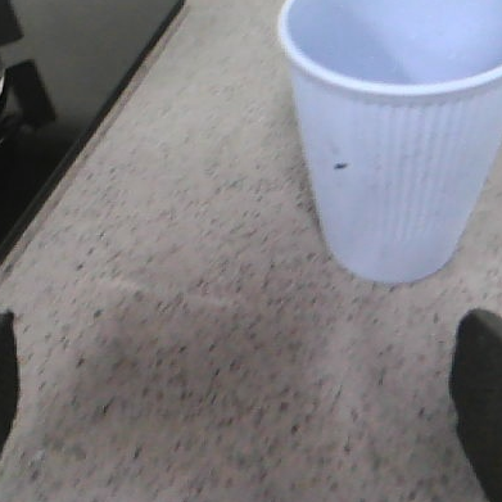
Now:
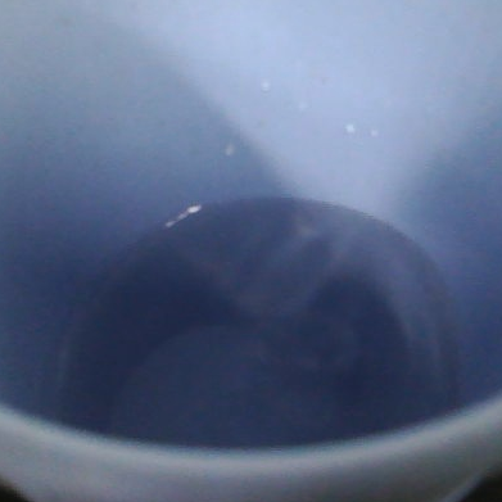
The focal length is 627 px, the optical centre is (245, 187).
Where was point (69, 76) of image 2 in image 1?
[342, 31]
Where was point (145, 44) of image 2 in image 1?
[375, 17]
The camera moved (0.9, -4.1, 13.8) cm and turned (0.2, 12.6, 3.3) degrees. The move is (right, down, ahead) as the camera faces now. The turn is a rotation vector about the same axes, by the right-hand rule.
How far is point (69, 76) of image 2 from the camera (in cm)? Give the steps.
In image 1: (342, 31)
Lens distortion: small
With the camera's turn undone = (342, 31) rotated by (-0.2, -12.6, -3.3) degrees = (194, 33)
Parallax in x = 194 - 69 = 125 px
Pixels from centre = 194 - 245 = -51 px
Depth = (focal length · move right - pixels from centre · move ahead) / parallax = (627 · 0.9 - (-51) · 13.8) / 125 = (564.3 - (-703.8)) / 125 = 1268.1 / 125 = 10.1 cm
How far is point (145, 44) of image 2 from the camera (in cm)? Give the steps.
In image 1: (375, 17)
Lens distortion: small
With the camera's turn undone = (375, 17) rotated by (-0.2, -12.6, -3.3) degrees = (226, 19)
Parallax in x = 226 - 145 = 81 px
Pixels from centre = 226 - 245 = -19 px
Depth = (focal length · move right - pixels from centre · move ahead) / parallax = (627 · 0.9 - (-19) · 13.8) / 81 = (564.3 - (-262.2)) / 81 = 826.5 / 81 = 10.2 cm
